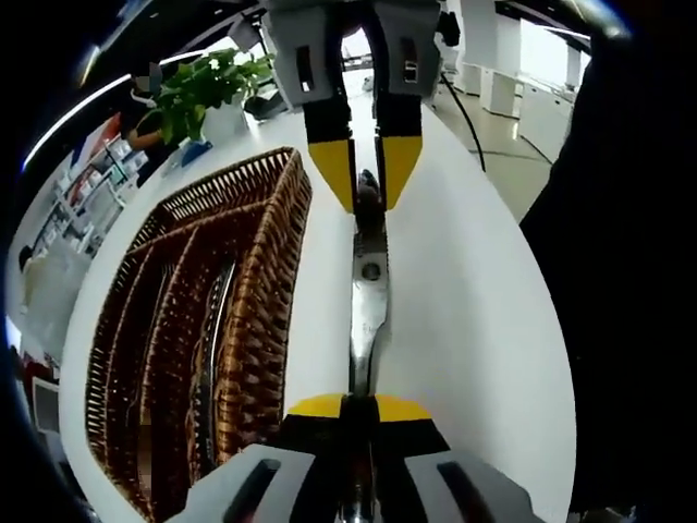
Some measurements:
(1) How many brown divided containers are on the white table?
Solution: There is one brown divided container on the table.
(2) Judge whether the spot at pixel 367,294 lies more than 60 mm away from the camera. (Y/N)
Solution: Y
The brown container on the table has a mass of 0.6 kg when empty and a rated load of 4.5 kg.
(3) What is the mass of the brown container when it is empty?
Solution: 0.6 kg
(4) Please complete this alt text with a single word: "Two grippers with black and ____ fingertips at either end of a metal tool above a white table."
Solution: Yellow
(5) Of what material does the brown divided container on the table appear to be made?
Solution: It appears to be made of woven wicker.
